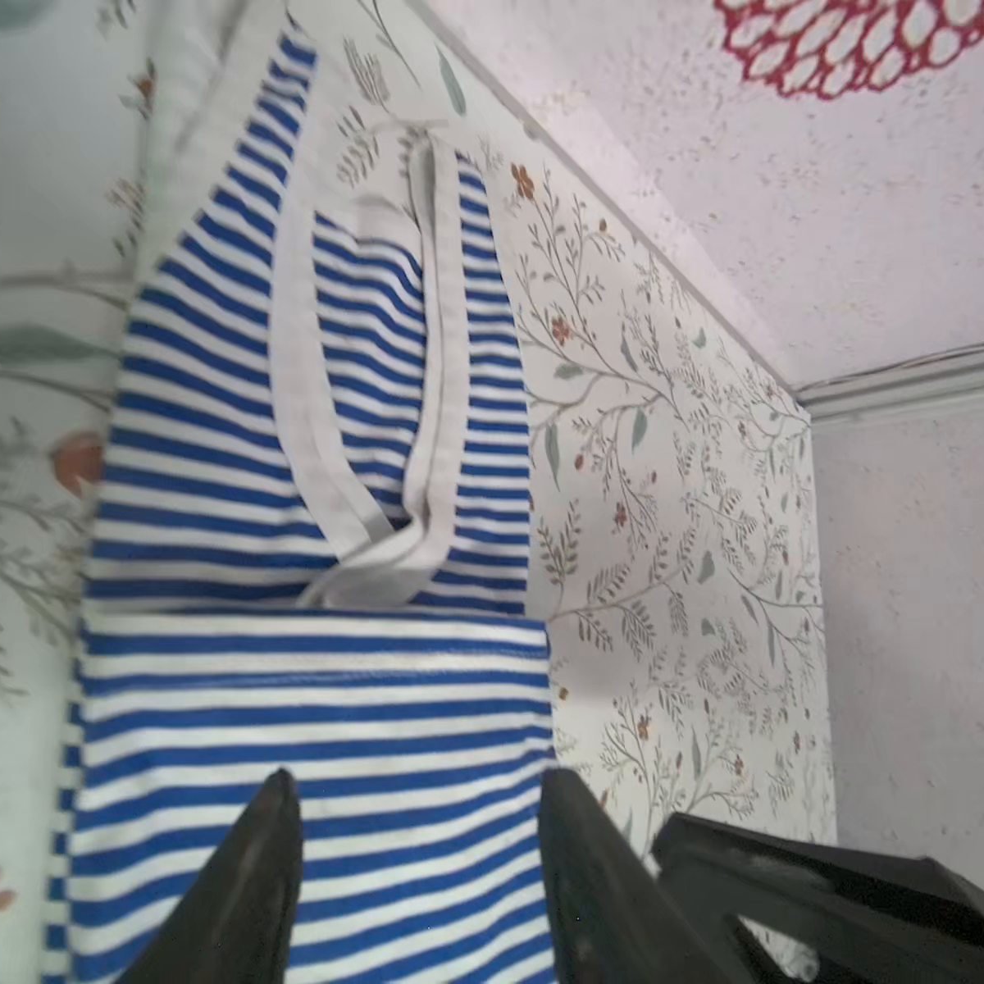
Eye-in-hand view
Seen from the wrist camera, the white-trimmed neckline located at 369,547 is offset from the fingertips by 2.1 cm left.
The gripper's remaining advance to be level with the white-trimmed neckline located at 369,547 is 10.7 cm.
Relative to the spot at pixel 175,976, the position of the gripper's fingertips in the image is higher.
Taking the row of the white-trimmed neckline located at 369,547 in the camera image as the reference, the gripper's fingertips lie below it.
